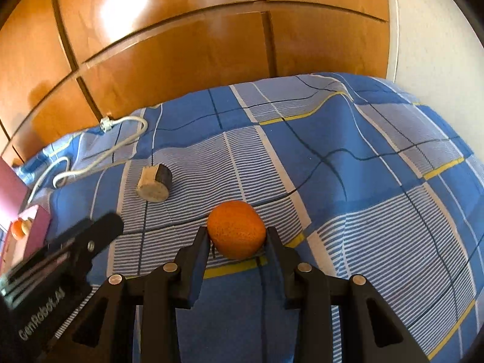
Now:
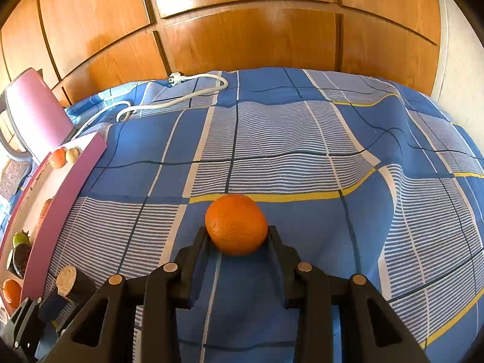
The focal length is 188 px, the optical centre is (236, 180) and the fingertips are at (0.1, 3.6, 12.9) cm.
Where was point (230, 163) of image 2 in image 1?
[141, 236]
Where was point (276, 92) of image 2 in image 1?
[195, 126]
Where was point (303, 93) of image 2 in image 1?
[225, 120]
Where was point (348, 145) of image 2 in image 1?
[275, 185]
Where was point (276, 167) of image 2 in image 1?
[182, 239]
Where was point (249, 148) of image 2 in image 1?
[159, 213]
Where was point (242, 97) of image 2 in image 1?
[158, 143]
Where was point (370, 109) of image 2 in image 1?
[308, 121]
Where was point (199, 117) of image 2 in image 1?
[116, 178]
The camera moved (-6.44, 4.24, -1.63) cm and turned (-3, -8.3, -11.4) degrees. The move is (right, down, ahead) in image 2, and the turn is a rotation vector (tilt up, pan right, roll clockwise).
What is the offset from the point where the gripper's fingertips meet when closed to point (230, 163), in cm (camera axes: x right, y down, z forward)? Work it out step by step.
Match in image 1: (141, 236)
Lens distortion: too large to triangulate
Depth ≈ 17.7 cm
Right of the camera = (x − centre x) × depth ÷ focal length = (230 − 236) × 17.7 ÷ 188 = -0.6 cm
Down from the camera = (y − centre y) × depth ÷ focal length = (163 − 180) × 17.7 ÷ 188 = -1.6 cm
From the fingertips = (right, down, depth) − fingertips = (-0.6, -1.6, 17.7) − (0.1, 3.6, 12.9) = (-0.7, -5.2, 4.8) cm
Between the fingers? no
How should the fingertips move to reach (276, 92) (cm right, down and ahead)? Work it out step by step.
Match in image 1: (195, 126)
Lens distortion: too large to triangulate
Depth ≈ 25.7 cm
Right of the camera ≈ 6.1 cm
Down from the camera ≈ -13.4 cm
From the fingertips = (right, down, depth) − fingertips = (6.1, -13.4, 25.7) − (0.1, 3.6, 12.9) = (6.0, -17.0, 12.8) cm
Between the fingers? no
